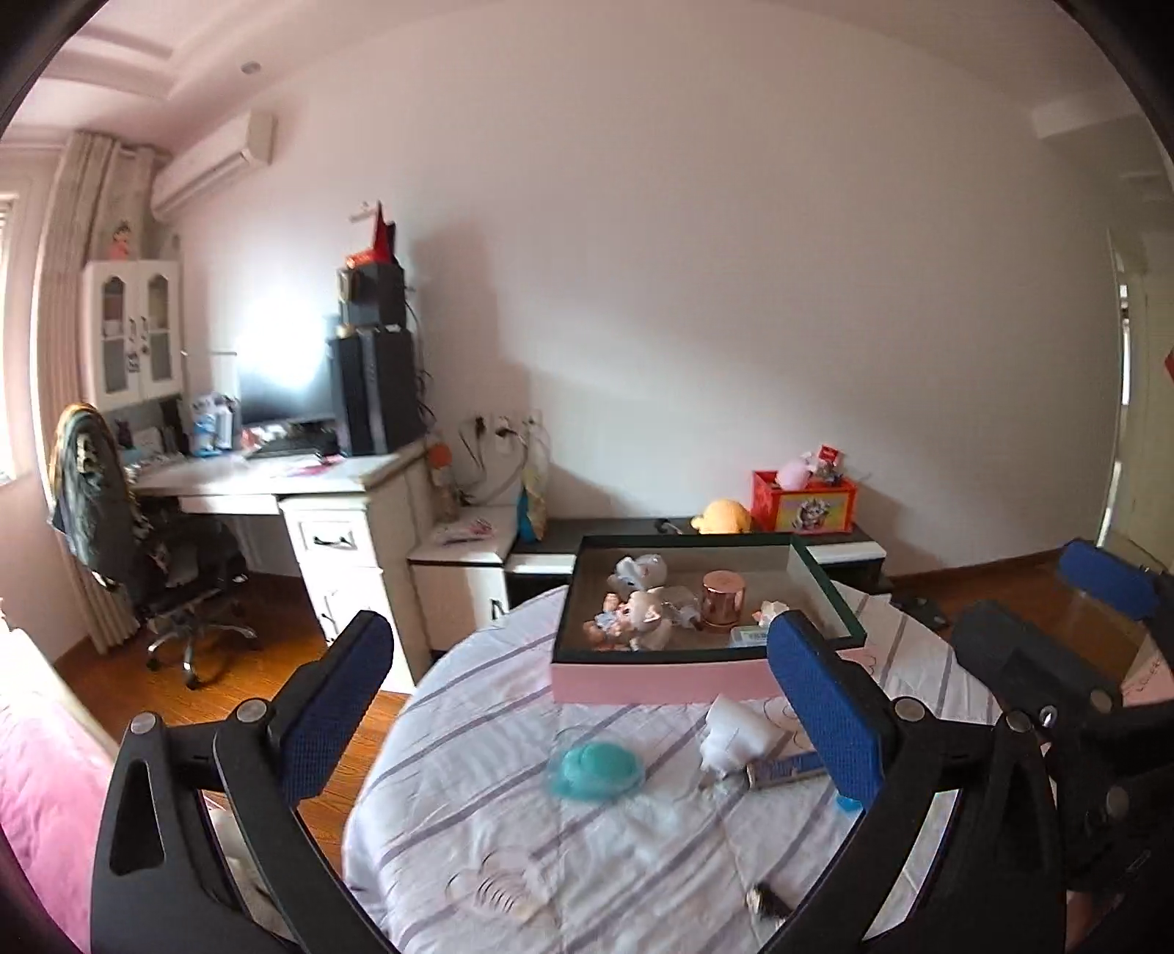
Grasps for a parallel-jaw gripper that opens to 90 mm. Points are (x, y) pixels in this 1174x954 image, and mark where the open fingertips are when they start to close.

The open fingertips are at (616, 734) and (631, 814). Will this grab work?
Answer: Yes

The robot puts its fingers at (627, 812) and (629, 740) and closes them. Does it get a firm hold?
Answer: Yes

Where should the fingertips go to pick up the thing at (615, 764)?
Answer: [[586, 816], [610, 735]]

